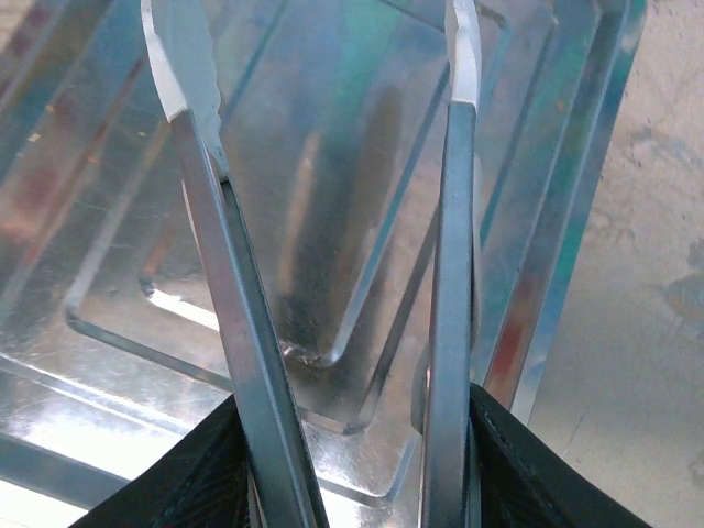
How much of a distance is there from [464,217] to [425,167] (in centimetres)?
11.5

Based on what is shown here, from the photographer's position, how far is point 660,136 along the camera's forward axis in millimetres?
231

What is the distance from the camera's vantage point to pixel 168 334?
0.176 meters

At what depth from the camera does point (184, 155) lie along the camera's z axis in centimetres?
10.3

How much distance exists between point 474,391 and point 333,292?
0.109 metres

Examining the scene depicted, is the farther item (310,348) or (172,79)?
(310,348)

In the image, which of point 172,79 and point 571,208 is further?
point 571,208

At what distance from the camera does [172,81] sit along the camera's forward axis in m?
0.113

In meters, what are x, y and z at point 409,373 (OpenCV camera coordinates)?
(0.025, 0.049, 0.189)

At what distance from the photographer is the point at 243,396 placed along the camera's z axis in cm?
8.2

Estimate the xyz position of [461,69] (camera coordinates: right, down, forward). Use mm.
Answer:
(29, -52, 116)

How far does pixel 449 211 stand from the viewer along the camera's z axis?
3.78 inches

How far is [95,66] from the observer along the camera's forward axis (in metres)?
0.187

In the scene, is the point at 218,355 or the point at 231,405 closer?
the point at 231,405

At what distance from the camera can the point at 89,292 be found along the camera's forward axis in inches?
6.82

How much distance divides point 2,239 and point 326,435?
6.01 inches

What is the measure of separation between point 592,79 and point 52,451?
0.299 meters

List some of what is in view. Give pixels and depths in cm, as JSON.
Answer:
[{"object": "metal tray", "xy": [330, 165], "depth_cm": 19.8}]
